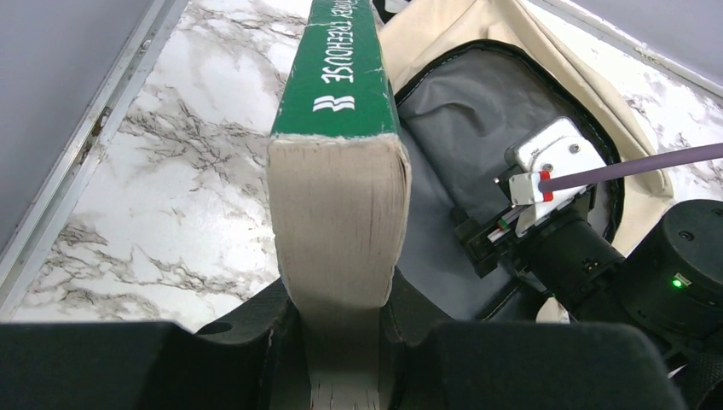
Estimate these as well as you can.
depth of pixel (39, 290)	12.8 inches
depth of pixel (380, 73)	3.7 inches
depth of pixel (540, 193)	8.9 inches
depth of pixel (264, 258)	14.6 inches
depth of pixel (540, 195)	8.9 inches
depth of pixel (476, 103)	14.8 inches
